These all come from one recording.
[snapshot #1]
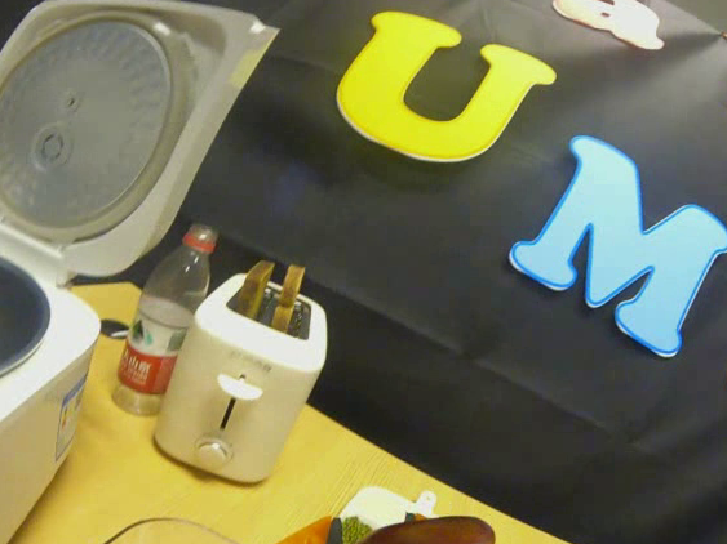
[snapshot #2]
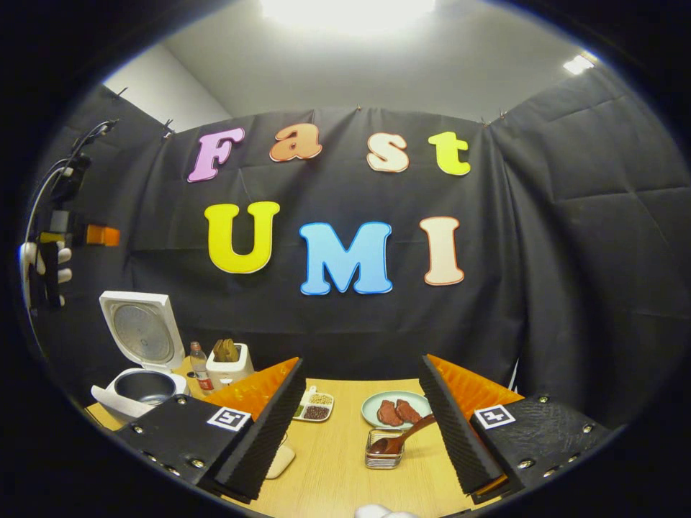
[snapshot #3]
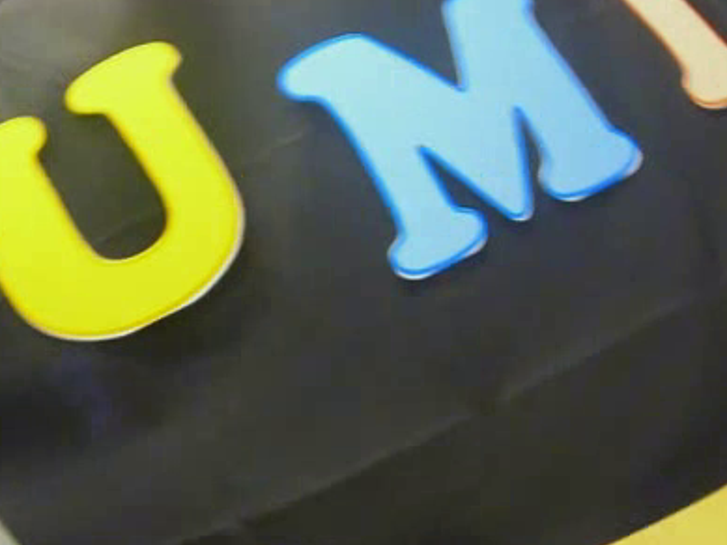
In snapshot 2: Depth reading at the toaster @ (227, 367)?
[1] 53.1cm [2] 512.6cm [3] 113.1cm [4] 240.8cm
1

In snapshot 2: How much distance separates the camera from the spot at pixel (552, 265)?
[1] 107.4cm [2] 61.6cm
2

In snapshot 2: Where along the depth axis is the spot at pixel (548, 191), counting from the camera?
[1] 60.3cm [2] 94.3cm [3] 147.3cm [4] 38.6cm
1

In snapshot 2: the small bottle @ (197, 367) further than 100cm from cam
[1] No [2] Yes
1

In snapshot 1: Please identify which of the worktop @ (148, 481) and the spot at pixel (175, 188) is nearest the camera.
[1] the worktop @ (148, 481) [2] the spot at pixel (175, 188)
2

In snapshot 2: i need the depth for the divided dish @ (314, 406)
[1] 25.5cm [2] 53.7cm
2

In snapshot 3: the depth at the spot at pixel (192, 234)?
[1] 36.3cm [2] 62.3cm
2

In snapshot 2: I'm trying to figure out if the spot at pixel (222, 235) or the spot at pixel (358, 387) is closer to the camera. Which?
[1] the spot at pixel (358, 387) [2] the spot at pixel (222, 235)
1

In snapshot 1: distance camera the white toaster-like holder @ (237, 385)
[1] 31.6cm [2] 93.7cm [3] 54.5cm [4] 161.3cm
1

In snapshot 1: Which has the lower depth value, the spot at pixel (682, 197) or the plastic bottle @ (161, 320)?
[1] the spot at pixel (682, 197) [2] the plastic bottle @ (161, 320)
2

